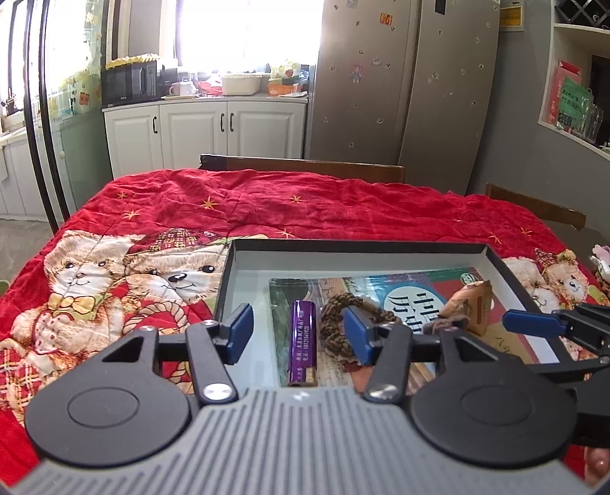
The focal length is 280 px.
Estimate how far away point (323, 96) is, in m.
1.15
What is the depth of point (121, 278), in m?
0.27
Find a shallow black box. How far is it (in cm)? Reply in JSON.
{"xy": [358, 245], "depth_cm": 30.0}
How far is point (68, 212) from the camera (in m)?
1.35
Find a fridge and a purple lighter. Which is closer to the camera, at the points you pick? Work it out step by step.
Fridge: pixel (403, 83), depth ≈ 110.3 cm
Purple lighter: pixel (302, 340), depth ≈ 21.3 cm
Depths: 21.3 < 110.3
Closer: purple lighter
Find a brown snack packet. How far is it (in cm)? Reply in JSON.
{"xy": [471, 300], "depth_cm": 23.3}
